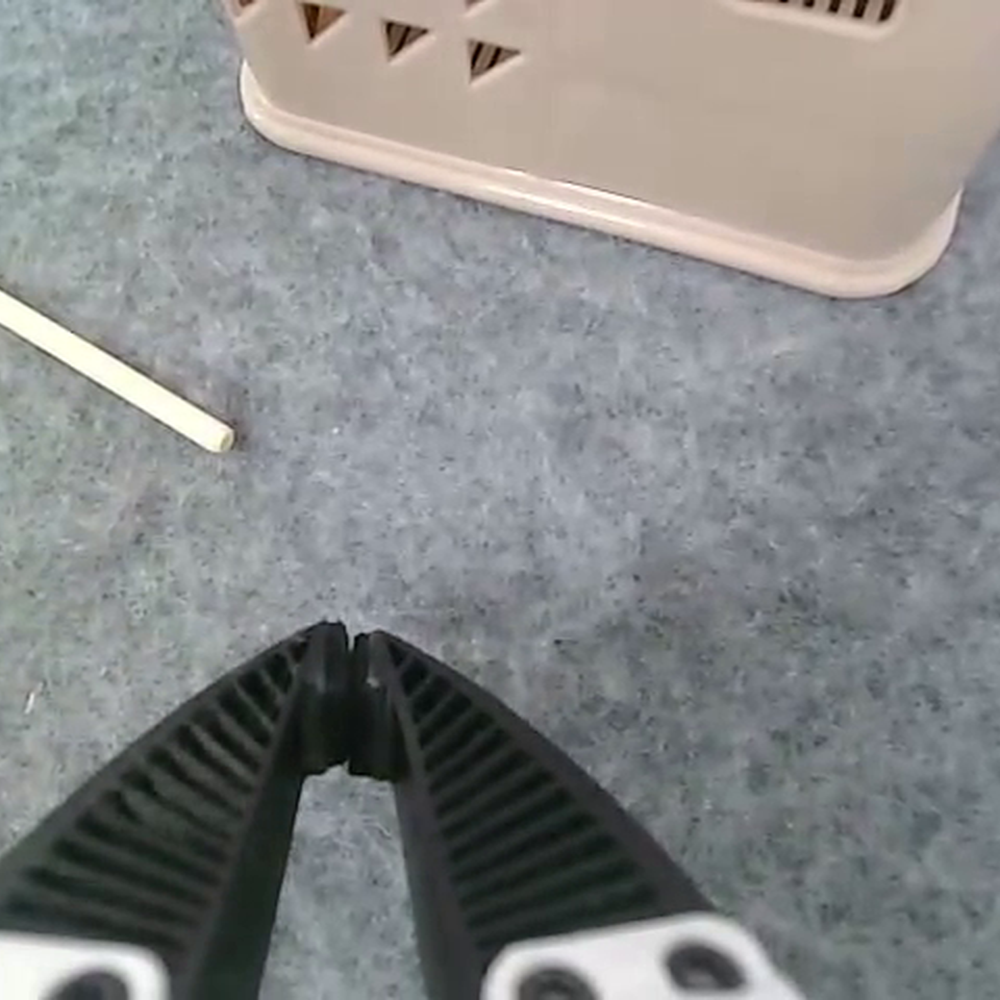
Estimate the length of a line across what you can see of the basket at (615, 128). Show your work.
True size ≈ 12.8 cm
Opposite edges: (286, 148), (986, 148)
Apparent size = 986 - 286 = 700 px
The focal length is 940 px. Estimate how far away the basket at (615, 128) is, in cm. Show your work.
Depth = focal length · true size / apparent size = 940 · 12.8 / 700 = 17.2 cm
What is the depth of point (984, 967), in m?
0.137
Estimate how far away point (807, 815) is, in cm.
14.7
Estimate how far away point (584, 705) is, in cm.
15.5
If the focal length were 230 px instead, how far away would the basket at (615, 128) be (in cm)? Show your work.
Depth = focal length · true size / apparent size = 230 · 12.8 / 700 = 4.2 cm
